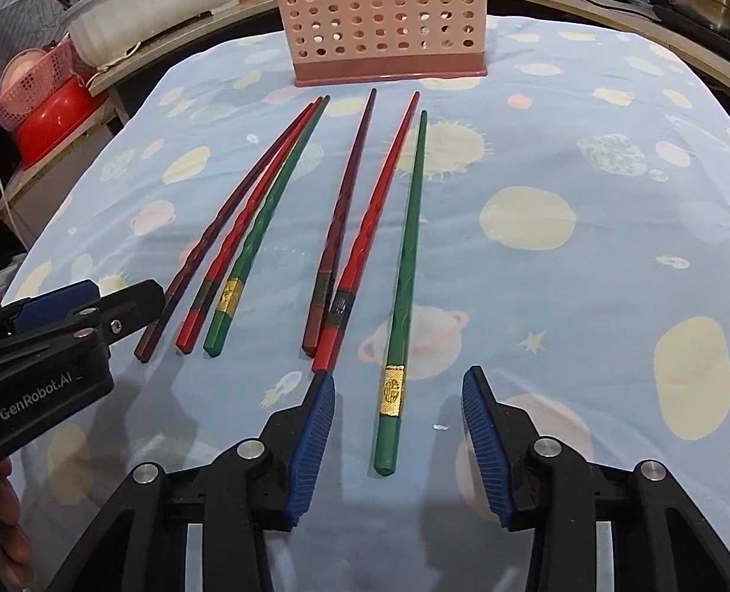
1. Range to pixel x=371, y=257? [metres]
It's about 0.175 m away.
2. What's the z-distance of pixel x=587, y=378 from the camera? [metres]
I'd estimate 0.119 m.
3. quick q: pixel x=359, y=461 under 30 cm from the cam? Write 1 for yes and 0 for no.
1
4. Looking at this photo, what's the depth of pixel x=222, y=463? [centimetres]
It's 7.4 cm away.
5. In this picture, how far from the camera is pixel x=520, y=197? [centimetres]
18.0 cm, roughly.
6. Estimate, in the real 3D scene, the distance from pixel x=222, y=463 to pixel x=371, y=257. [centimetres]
roughly 12.1 cm
